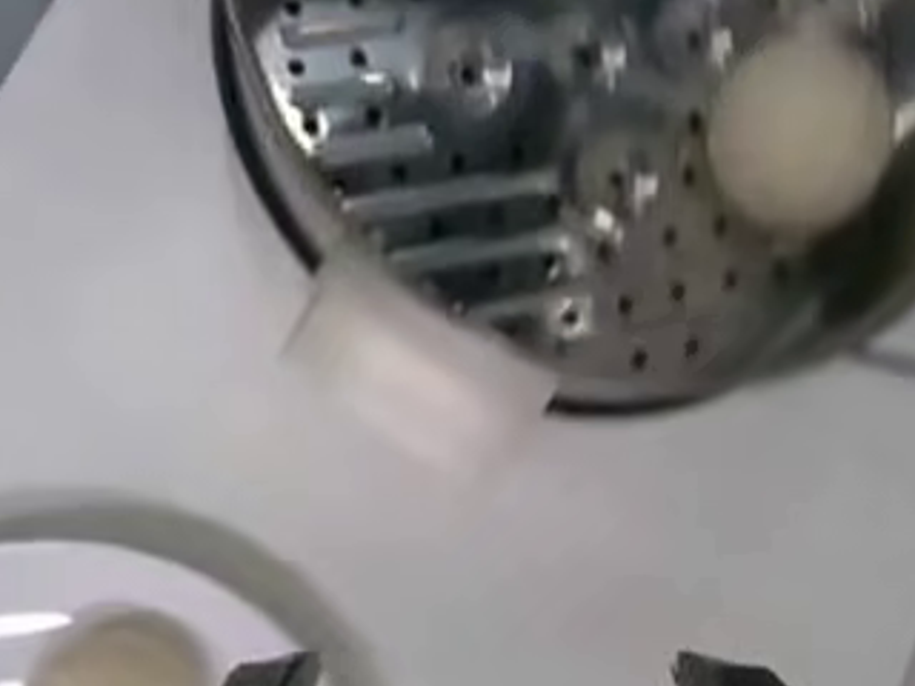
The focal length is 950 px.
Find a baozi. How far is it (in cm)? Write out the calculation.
Location: (799, 118)
Endpoints: (742, 58), (858, 207)
Apparent size = √((858 − 742)² + (207 − 58)²) = 189 px
True size ≈ 7.5 cm
Distance = focal length × true size / apparent size = 950 × 7.5 / 189 = 37.7 cm
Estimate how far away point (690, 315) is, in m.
0.38
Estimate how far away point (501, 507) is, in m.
0.51
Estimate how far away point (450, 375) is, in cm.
30.3
